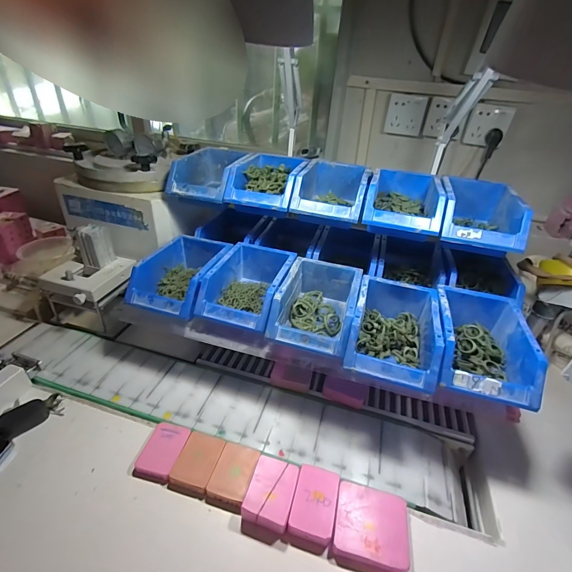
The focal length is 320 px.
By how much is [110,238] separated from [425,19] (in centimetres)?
83.4

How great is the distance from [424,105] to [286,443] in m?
0.800

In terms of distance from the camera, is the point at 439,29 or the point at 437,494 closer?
the point at 437,494

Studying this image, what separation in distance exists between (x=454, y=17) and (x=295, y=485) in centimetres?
94.3

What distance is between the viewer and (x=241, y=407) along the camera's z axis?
524 millimetres

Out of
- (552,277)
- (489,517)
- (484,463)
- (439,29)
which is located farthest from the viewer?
(439,29)

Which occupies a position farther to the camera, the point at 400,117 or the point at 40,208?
the point at 40,208

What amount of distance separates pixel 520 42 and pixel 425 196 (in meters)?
0.367

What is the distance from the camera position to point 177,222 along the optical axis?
69.3 centimetres

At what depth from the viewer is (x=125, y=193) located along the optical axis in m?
0.640

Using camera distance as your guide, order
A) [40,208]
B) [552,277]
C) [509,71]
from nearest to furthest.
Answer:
1. [509,71]
2. [552,277]
3. [40,208]

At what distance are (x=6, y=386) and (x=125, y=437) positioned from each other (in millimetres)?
215

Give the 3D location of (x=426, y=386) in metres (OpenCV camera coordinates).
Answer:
(0.184, 0.132, 0.418)

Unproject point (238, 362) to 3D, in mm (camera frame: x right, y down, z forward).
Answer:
(-92, 147, 616)

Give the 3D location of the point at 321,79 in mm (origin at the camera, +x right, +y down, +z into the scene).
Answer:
(100, -576, 890)

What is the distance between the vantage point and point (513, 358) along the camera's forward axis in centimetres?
45.8

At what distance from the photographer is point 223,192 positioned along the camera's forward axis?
0.585m

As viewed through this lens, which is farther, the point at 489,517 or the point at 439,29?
the point at 439,29

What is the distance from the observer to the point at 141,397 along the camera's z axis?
0.529 m

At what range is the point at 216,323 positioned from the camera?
53.8 centimetres

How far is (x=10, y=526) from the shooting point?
0.385 m

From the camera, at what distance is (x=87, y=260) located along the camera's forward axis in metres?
0.649

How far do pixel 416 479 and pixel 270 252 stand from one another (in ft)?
1.403
